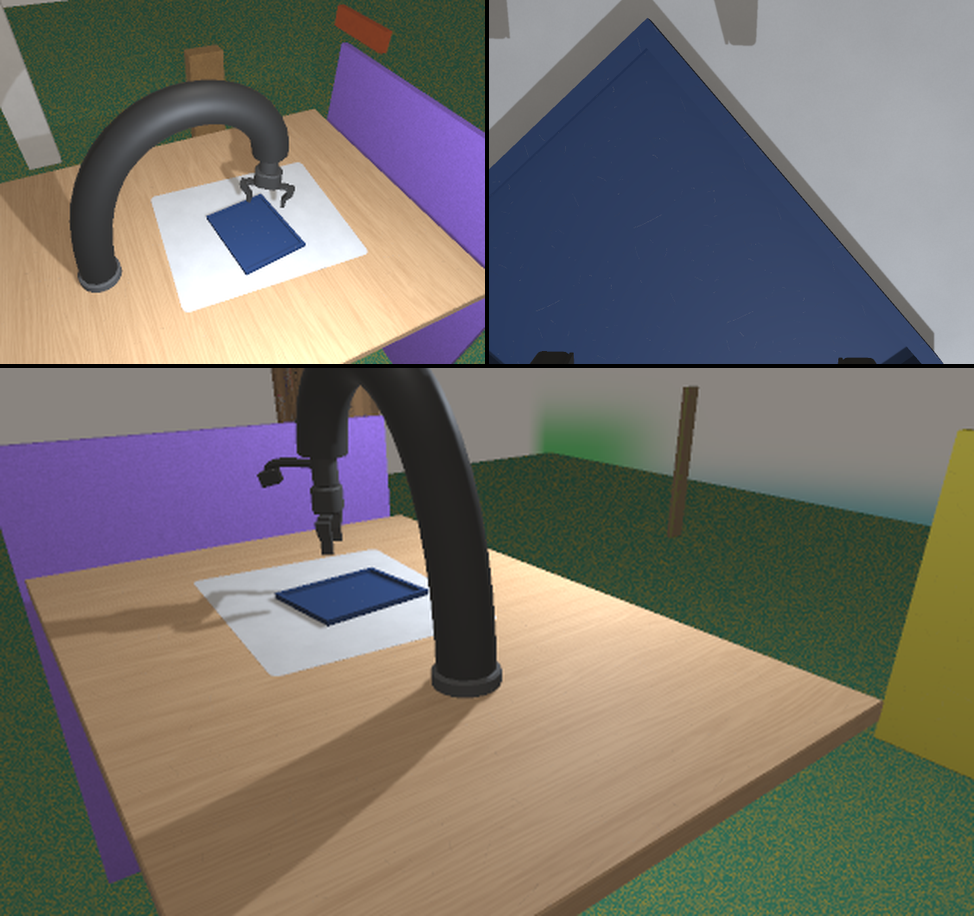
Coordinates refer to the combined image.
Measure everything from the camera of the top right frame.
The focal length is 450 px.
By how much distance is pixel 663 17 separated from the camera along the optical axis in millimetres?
171

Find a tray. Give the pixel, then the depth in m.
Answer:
[653, 260], 0.194 m

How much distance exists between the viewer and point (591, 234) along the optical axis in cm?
18.9

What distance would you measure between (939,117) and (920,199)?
0.117ft

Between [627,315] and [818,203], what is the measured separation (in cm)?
9.9

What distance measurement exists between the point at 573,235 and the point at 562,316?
0.040 meters

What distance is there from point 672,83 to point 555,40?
0.159ft

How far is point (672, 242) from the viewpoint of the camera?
192 millimetres

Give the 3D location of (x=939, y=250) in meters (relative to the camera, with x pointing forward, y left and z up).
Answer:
(0.201, -0.092, -0.030)

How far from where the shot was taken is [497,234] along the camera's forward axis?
0.188 m

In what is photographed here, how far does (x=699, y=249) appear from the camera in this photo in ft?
0.633

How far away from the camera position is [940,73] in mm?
181

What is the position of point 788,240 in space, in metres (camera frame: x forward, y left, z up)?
(0.194, -0.025, -0.025)

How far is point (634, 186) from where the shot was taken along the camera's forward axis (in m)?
0.185

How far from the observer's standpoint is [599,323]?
0.658 ft
